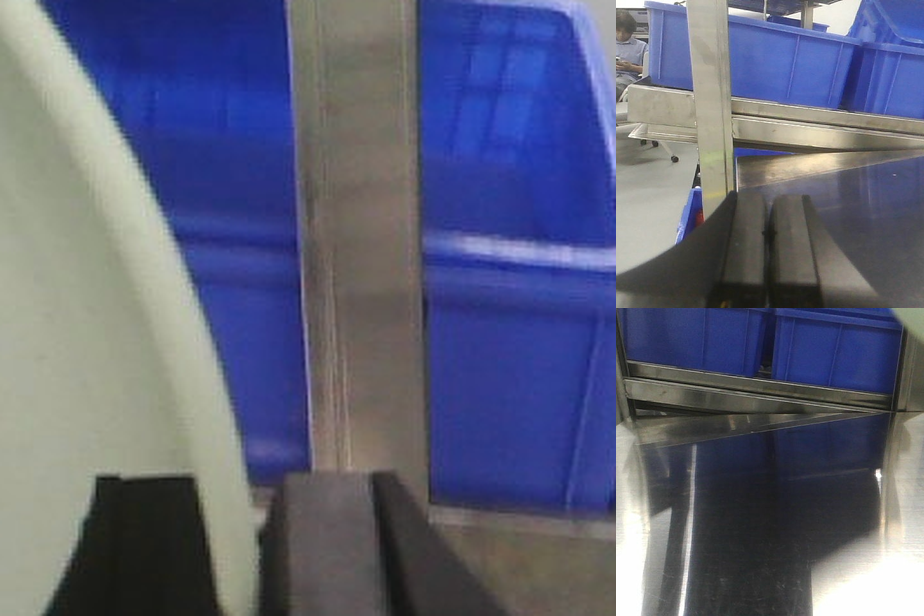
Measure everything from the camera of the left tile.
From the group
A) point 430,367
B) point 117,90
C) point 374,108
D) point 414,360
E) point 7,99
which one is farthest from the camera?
point 117,90

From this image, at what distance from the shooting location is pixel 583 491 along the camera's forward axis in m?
0.684

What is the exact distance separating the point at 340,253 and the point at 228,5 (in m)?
0.366

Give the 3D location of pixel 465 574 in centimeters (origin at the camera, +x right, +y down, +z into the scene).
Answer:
(1.3, 2.2, 9.4)

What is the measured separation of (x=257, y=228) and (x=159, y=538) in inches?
21.38

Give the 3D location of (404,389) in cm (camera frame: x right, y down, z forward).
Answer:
(5.1, 4.3, 59.7)

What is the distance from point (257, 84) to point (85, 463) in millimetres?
796

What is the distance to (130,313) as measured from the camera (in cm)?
11.8

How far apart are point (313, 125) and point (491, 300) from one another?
163 mm

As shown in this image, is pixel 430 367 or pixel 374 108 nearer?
pixel 374 108

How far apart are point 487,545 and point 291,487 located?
0.583 meters

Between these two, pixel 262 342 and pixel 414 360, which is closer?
pixel 414 360

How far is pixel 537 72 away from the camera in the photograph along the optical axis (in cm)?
87.6

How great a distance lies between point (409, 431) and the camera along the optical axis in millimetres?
604

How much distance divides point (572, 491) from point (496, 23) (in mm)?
370

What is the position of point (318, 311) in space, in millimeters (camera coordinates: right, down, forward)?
(5, 2, 588)

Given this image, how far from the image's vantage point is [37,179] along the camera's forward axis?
12.0cm

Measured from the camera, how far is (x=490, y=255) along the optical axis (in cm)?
63.2

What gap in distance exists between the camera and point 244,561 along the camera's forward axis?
0.317 feet

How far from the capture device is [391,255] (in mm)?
570

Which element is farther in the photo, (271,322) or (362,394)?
(271,322)

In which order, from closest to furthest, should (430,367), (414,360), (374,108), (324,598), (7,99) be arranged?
(324,598) → (7,99) → (374,108) → (414,360) → (430,367)

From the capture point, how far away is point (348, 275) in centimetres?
57.6
